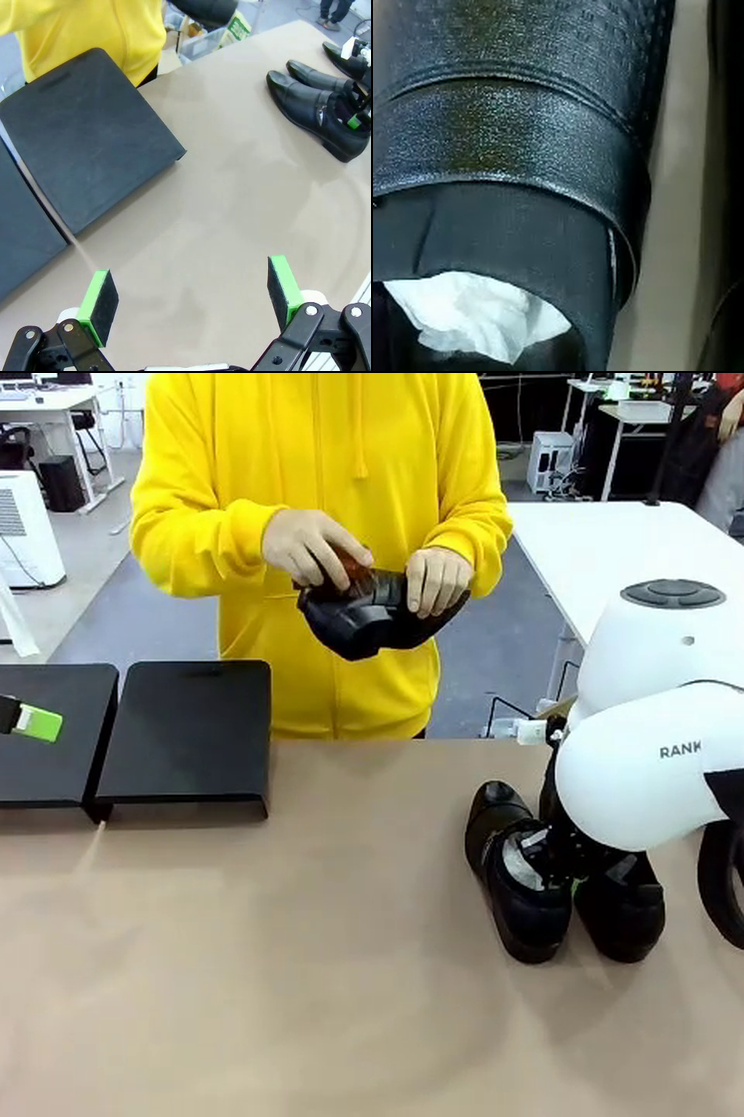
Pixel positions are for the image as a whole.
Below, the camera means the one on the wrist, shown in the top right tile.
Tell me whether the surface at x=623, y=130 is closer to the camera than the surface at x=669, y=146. yes
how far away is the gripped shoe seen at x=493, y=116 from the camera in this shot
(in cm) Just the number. 10.9
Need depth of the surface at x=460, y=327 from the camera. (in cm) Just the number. 13.8
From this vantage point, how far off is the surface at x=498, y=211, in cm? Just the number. 10.1
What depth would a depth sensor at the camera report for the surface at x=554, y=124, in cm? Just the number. 11.0
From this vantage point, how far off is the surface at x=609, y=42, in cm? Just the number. 12.9
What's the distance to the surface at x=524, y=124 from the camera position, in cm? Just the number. 10.8
